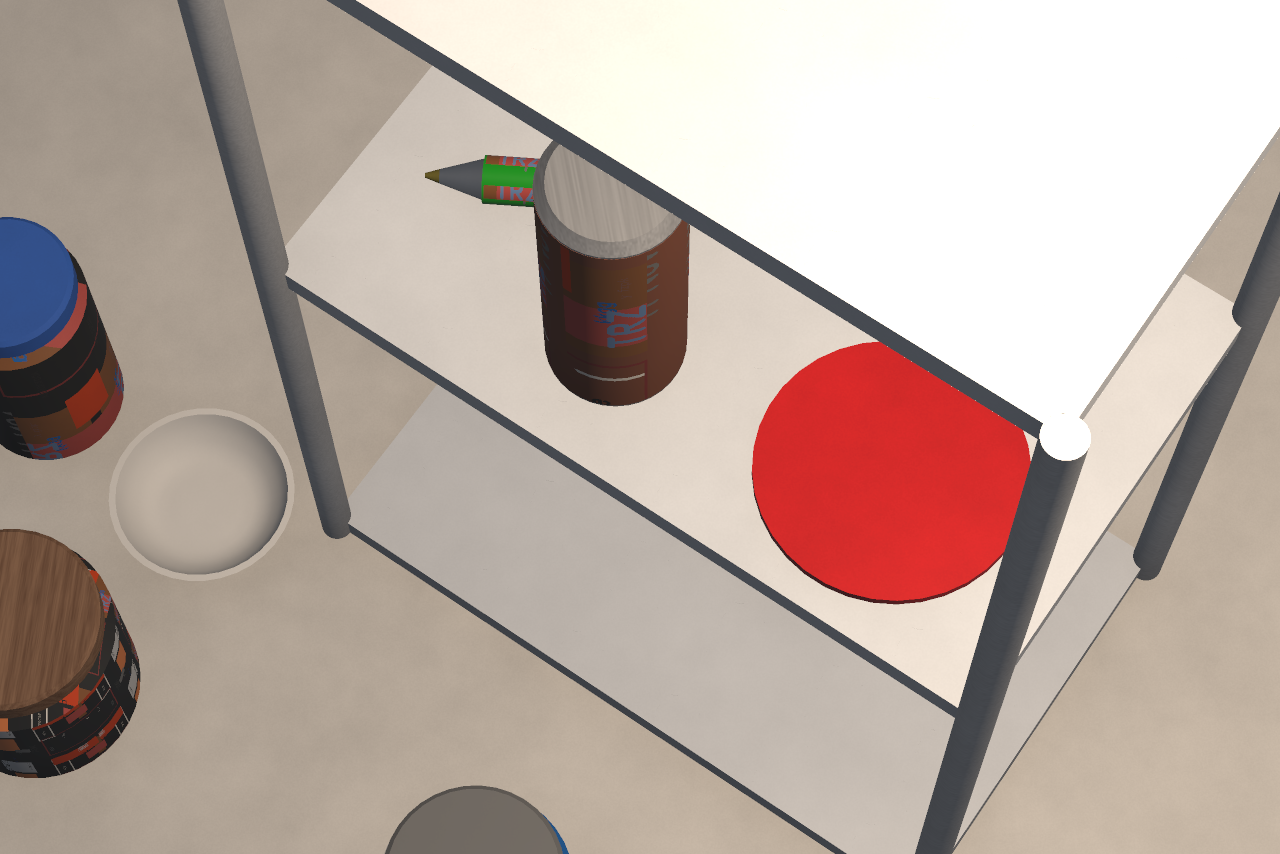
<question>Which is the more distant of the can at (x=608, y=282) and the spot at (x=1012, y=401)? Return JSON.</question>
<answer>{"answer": "can at (x=608, y=282)"}</answer>
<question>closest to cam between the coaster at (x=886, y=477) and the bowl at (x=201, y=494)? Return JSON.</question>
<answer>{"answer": "coaster"}</answer>
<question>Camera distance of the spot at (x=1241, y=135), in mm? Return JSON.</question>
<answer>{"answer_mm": 908}</answer>
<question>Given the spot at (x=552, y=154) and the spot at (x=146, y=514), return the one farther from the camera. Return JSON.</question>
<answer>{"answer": "spot at (x=146, y=514)"}</answer>
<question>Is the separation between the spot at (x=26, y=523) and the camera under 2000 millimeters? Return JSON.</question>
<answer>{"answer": true}</answer>
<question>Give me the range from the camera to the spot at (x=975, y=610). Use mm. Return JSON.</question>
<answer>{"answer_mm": 1131}</answer>
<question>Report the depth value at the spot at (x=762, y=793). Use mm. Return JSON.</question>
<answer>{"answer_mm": 1377}</answer>
